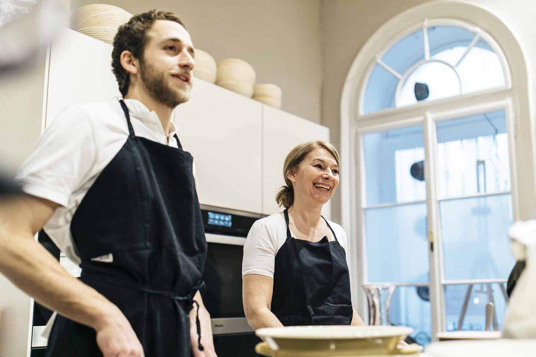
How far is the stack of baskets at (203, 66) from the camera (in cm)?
276.6
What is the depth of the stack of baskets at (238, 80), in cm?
294.3
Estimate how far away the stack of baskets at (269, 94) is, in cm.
314.1
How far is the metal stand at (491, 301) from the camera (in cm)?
319.5
